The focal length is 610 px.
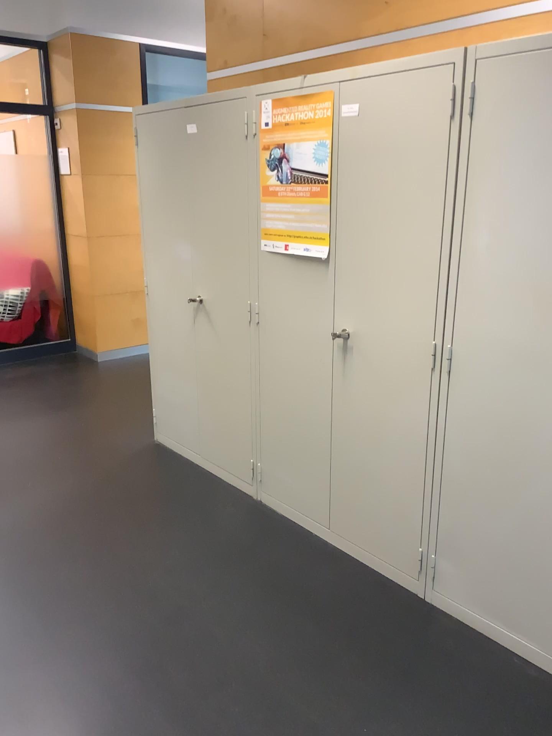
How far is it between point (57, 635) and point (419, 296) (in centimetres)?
172

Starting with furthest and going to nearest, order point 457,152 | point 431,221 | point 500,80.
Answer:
point 431,221
point 457,152
point 500,80

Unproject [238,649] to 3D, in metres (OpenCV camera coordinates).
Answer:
(-0.12, 0.97, 2.06)

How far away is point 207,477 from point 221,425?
31cm

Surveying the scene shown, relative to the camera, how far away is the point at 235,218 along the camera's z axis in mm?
2771

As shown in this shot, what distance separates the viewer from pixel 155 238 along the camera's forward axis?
335 cm

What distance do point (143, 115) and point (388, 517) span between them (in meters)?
2.32

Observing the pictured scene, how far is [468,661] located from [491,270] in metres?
1.27

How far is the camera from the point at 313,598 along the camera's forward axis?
2322mm

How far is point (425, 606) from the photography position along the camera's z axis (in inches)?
89.1

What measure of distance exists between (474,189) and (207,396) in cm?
184

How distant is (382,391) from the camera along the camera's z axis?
2299 millimetres

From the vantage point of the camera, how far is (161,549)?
264 centimetres

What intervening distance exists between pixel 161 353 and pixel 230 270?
0.89m

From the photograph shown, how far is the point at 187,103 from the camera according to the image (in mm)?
2885

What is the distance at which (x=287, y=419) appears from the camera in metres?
2.75

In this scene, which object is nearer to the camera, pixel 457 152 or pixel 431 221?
pixel 457 152

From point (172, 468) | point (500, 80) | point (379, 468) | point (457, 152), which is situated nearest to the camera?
point (500, 80)

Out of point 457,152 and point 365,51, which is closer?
point 457,152

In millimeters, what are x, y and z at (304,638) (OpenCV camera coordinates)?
(103, 959, 2111)

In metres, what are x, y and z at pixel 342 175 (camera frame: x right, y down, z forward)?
(0.25, -0.67, 2.24)

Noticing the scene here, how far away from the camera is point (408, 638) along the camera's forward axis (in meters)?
2.11

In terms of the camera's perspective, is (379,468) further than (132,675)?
Yes
